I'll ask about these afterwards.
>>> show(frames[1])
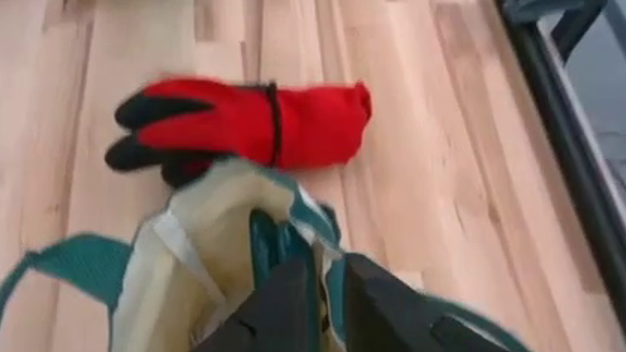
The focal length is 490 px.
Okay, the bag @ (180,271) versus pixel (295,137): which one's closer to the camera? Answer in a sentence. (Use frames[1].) The closer one is the bag @ (180,271).
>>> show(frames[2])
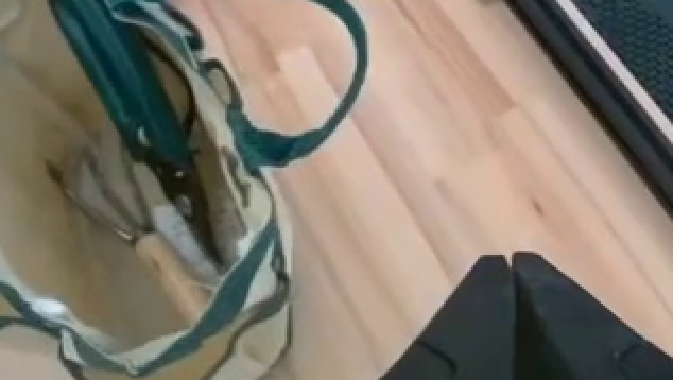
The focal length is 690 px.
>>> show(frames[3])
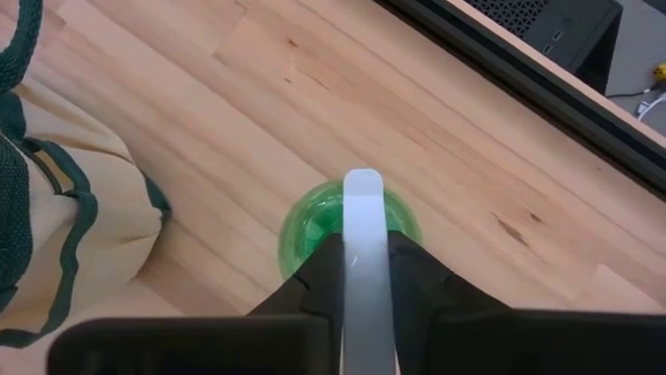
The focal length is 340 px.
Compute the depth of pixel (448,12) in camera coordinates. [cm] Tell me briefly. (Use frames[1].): Estimated at 48.2cm.
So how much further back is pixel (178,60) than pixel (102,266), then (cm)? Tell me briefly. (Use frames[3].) 8.6cm, approximately.
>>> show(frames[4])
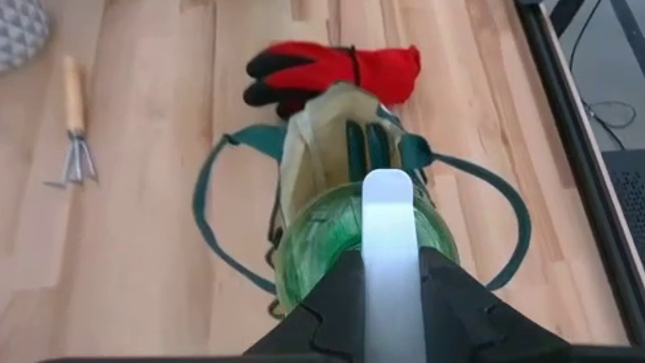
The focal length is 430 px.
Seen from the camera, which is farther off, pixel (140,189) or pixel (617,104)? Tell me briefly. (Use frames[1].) Probably pixel (617,104).
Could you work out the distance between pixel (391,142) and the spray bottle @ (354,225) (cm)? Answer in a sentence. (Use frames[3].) The distance is about 16.1cm.
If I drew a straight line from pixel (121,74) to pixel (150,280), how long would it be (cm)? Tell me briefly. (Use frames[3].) approx 16.0cm
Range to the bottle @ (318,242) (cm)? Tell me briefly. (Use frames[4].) Looks like 13.7cm.
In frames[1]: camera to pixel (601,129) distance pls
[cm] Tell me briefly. Estimated at 153.8cm.
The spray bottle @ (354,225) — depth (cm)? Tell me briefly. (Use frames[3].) Depth: 10.1cm.
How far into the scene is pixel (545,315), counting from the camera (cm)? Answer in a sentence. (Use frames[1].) Its depth is about 34.5cm.
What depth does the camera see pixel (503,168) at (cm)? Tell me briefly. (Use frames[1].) Somewhere near 40.1cm.
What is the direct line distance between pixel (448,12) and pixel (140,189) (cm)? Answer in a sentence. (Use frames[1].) That's roughly 33.4cm.
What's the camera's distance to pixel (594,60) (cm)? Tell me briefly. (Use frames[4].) 162.2cm or so.
